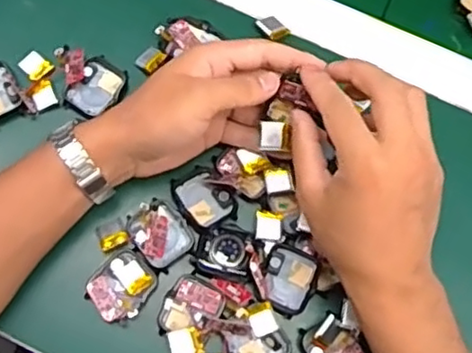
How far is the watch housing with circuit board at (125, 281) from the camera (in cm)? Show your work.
Opposite edges: (146, 261), (98, 313)
Physical size ≈ 5.0 cm
Size in the image = √((146 − 98)² + (313 − 261)²) = 71 px
Focal length ≈ 630 px
Depth = focal length × physical size / size in the image = 630 × 5.0 / 71 = 44.4 cm
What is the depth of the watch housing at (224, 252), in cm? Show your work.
Opposite edges: (193, 255), (249, 255)
Physical size ≈ 3.9 cm
Size in the image = 249 − 193 = 56 px
Depth = focal length × physical size / size in the image = 630 × 3.9 / 56 = 43.9 cm
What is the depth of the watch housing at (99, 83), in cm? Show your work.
Opposite edges: (112, 64), (78, 111)
Physical size ≈ 4.5 cm
Size in the image = √((112 − 78)² + (111 − 64)²) = 58 px
Depth = focal length × physical size / size in the image = 630 × 4.5 / 58 = 48.9 cm
